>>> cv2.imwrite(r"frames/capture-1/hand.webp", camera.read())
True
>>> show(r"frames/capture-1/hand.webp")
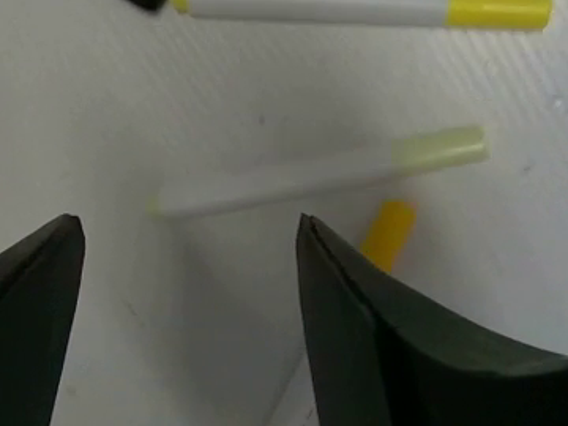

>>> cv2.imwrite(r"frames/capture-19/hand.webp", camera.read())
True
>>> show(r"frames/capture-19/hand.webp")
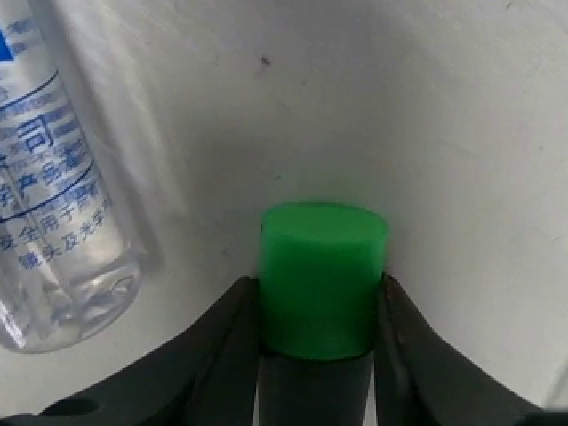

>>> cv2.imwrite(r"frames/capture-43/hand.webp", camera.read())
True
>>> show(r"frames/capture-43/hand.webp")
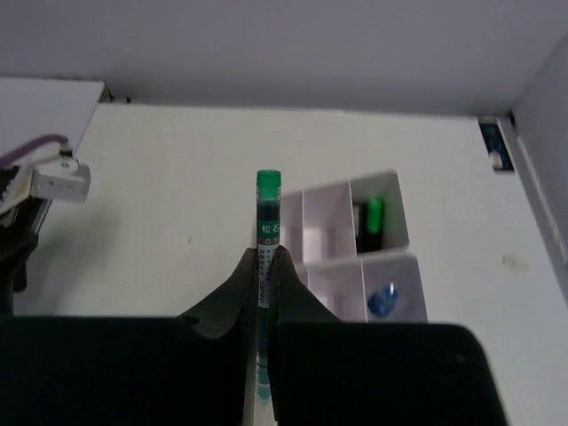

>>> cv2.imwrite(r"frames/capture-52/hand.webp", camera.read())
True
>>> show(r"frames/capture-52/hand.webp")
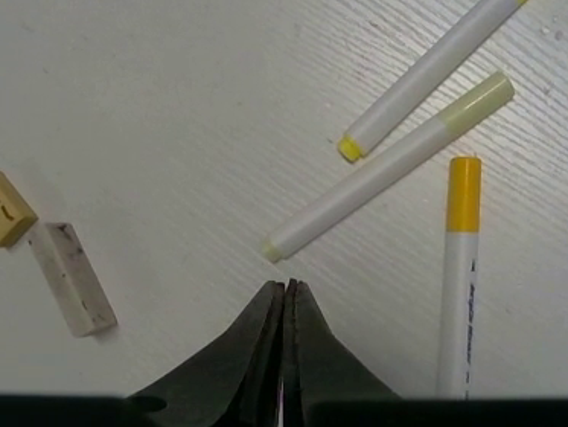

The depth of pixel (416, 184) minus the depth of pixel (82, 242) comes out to -4.1 cm.
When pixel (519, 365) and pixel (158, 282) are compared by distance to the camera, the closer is pixel (519, 365).
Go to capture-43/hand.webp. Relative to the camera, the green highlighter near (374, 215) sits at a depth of 40.1 cm.
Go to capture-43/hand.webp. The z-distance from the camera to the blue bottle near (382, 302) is 31.9 cm.
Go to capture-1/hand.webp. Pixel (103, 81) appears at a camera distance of 22.8 cm.
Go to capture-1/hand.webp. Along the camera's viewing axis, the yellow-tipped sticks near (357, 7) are 20.5 cm out.
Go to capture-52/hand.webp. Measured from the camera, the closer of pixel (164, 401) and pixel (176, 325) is pixel (164, 401).
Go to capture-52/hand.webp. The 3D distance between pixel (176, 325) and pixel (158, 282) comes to 2.1 cm.
